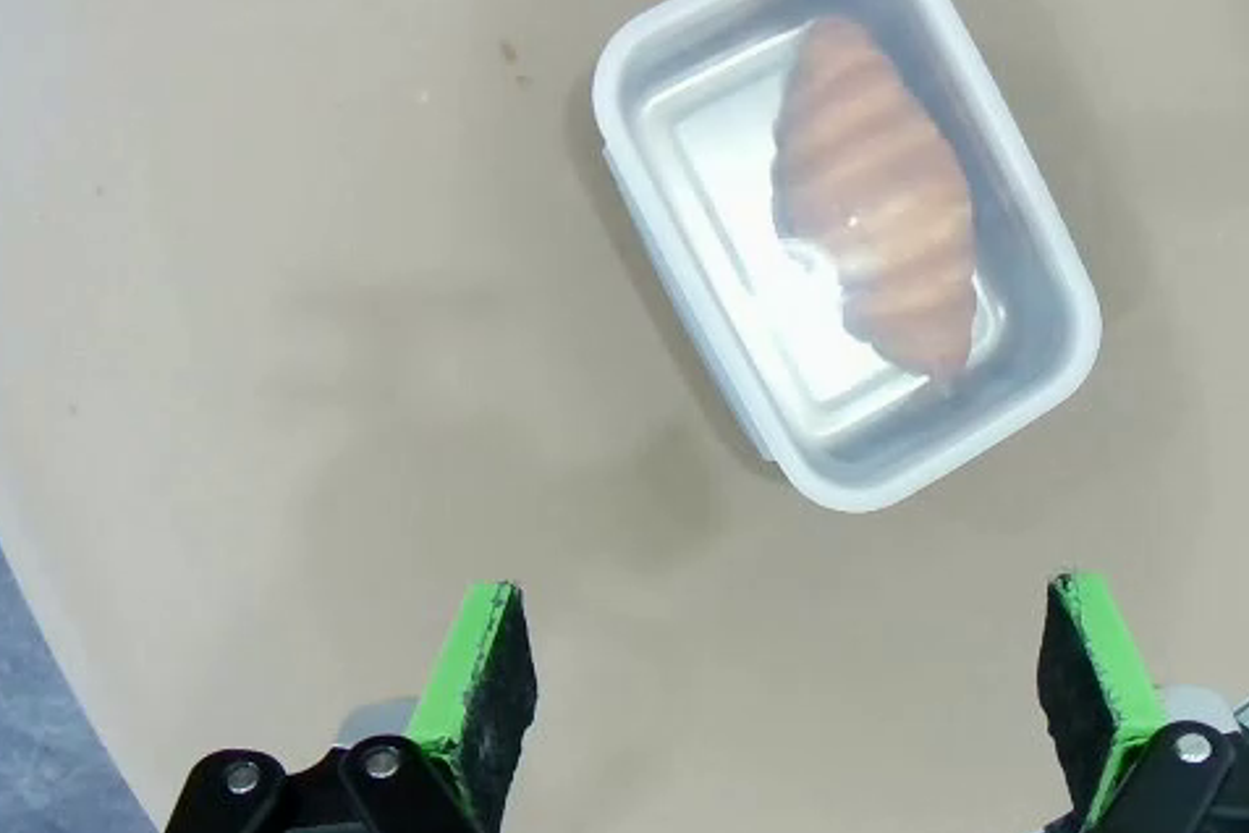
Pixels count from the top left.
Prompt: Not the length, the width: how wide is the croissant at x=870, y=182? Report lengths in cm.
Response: 6.3 cm.

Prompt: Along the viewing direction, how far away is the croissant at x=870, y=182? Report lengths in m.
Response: 0.341 m.

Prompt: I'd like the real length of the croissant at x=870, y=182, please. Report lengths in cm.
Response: 12.2 cm.

